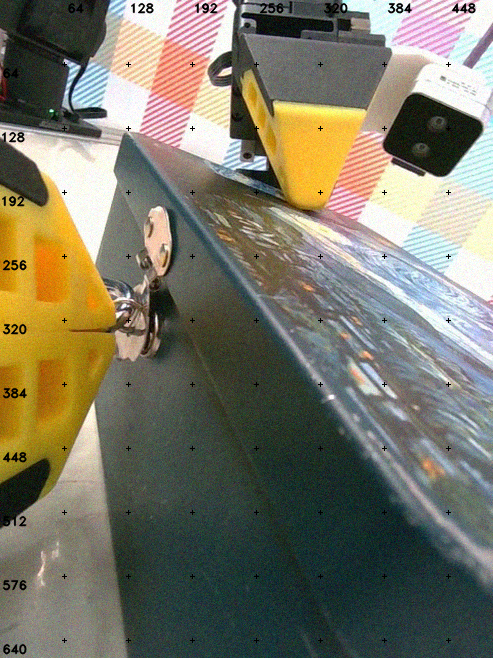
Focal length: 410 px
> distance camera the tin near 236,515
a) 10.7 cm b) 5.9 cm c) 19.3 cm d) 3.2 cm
b) 5.9 cm
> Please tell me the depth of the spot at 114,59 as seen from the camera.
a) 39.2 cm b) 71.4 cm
b) 71.4 cm
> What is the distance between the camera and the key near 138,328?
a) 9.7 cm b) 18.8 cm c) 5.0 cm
a) 9.7 cm
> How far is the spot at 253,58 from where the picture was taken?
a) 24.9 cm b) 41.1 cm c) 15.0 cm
c) 15.0 cm
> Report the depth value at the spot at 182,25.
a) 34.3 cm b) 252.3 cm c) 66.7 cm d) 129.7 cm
c) 66.7 cm
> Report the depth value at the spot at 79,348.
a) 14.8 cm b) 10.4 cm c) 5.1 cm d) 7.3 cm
d) 7.3 cm
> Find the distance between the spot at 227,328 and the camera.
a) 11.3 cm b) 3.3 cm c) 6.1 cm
c) 6.1 cm
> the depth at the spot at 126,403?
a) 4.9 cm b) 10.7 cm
b) 10.7 cm
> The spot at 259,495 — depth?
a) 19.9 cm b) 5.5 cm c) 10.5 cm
b) 5.5 cm
